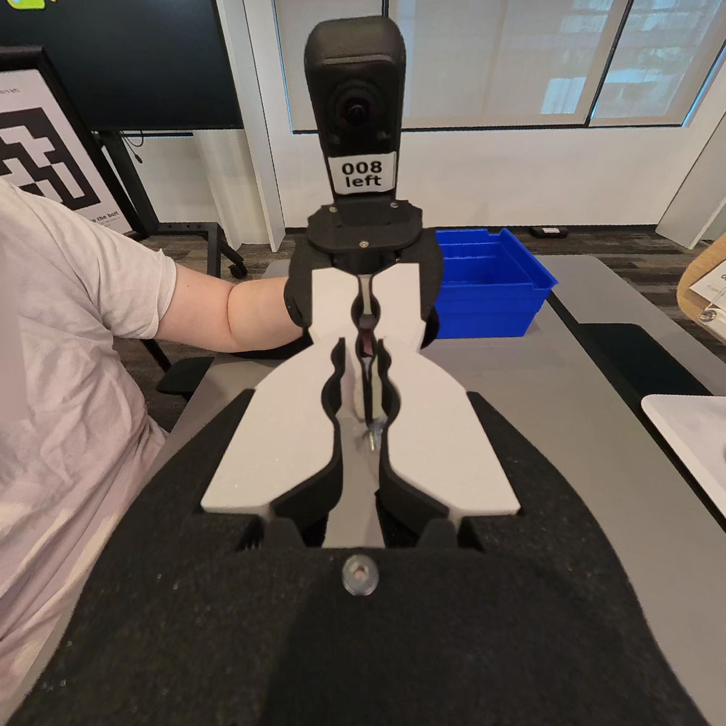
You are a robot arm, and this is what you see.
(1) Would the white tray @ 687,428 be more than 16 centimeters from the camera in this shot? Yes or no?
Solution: yes
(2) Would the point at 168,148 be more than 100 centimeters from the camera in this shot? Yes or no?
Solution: yes
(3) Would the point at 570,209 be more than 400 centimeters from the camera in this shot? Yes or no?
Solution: no
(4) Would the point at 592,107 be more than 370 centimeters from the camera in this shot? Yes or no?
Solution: no
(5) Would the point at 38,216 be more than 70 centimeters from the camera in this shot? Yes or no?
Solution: no
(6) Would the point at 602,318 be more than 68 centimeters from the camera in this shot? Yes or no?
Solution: no
